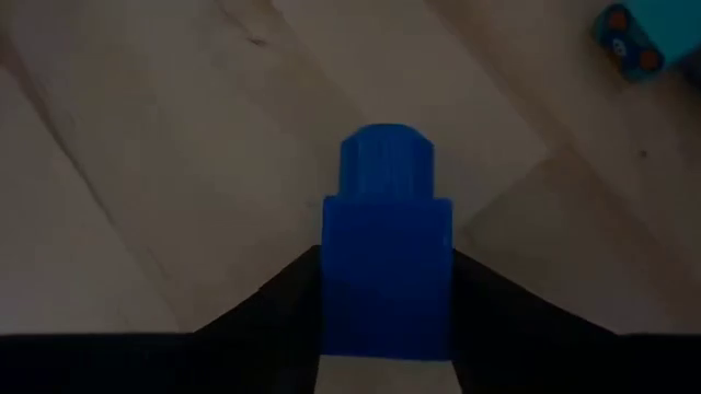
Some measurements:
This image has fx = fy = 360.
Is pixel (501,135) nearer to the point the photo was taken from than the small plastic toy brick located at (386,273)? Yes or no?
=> no
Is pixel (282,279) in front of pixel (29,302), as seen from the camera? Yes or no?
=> yes
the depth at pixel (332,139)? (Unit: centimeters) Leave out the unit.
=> 11.9
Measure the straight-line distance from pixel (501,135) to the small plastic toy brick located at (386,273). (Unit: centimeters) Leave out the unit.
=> 6.2
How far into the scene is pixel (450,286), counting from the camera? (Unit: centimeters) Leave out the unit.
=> 8.7
